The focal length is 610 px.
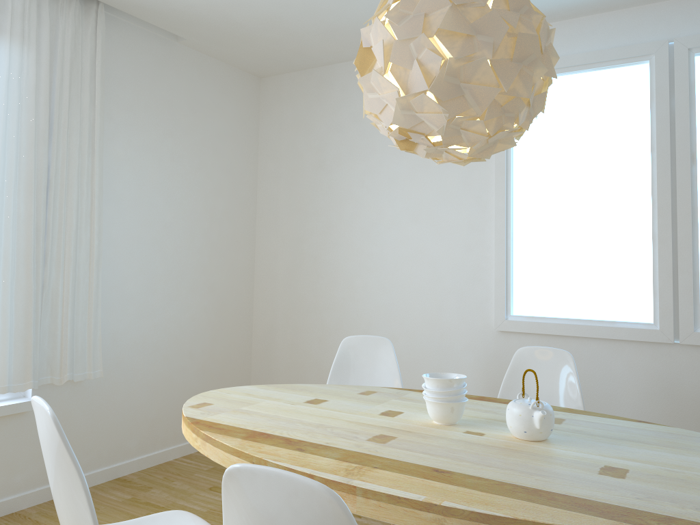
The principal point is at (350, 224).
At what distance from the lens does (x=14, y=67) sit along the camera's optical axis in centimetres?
298

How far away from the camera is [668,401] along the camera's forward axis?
10.1ft

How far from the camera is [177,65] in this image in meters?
3.98

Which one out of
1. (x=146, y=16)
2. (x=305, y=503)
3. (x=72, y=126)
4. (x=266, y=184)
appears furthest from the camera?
(x=266, y=184)

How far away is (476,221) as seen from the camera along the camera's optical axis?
3.69 meters

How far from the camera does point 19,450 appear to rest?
304 centimetres

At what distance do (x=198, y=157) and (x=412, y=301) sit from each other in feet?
5.70

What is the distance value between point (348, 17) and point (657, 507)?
2935mm

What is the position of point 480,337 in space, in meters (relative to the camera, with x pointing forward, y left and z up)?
(3.63, -0.78, -0.68)

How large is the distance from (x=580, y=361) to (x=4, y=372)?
2.93 meters

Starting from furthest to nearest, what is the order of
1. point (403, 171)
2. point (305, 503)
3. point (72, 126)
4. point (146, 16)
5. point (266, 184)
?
point (266, 184), point (403, 171), point (146, 16), point (72, 126), point (305, 503)

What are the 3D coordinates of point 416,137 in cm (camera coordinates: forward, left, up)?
(184, -20, 26)

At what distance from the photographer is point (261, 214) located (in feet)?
15.1

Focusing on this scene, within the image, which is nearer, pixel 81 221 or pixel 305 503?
pixel 305 503

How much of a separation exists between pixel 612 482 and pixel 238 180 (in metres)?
3.45

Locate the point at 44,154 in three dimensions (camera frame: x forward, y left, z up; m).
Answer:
(3.08, 1.56, 0.36)

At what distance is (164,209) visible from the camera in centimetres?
386

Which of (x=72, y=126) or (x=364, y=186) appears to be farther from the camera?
(x=364, y=186)

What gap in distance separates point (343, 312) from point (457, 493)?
2761 millimetres

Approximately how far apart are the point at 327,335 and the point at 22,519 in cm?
202

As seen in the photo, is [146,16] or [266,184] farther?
[266,184]

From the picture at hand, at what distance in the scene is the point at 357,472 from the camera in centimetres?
154

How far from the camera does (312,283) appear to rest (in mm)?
4299
